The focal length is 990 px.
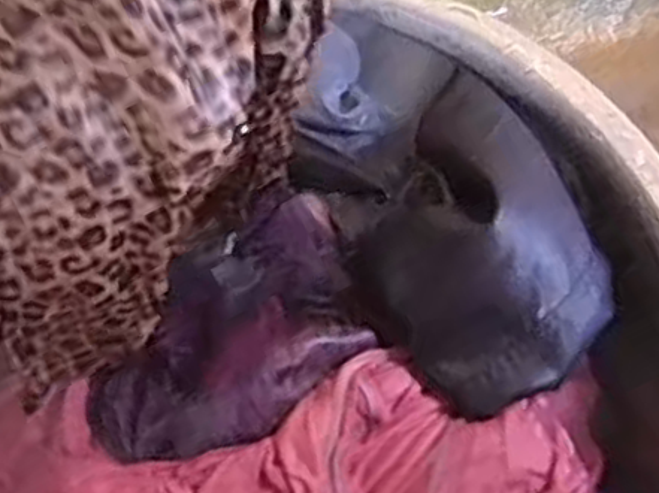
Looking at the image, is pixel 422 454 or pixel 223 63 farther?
pixel 422 454

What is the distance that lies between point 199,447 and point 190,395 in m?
0.04

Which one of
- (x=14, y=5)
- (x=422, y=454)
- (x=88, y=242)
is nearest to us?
(x=14, y=5)

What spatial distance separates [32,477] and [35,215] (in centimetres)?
23.4

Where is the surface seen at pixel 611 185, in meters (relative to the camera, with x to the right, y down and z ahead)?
(0.199, -0.044, 0.714)

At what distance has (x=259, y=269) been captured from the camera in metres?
0.70

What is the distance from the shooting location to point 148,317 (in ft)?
2.24

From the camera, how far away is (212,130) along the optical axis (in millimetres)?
499

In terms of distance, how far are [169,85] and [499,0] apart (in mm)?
553

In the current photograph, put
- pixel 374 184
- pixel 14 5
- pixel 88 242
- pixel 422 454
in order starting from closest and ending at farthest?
pixel 14 5
pixel 88 242
pixel 422 454
pixel 374 184

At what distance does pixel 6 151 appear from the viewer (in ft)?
1.59

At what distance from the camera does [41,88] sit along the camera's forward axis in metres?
0.46

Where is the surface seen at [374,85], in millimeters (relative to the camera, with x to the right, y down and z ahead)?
(37, -134, 821)

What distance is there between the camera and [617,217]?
2.345 ft

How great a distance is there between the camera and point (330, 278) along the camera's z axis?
0.70 meters

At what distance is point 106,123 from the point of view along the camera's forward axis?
1.604ft

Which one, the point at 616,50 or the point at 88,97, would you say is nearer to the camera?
the point at 88,97

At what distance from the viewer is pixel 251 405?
64.6 cm

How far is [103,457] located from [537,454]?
28.2 centimetres

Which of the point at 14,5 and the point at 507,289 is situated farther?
the point at 507,289

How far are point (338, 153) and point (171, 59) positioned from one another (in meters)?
0.29

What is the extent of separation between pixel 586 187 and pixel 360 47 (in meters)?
0.21

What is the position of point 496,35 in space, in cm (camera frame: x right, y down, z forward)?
(12.6, -15.9, 74.1)
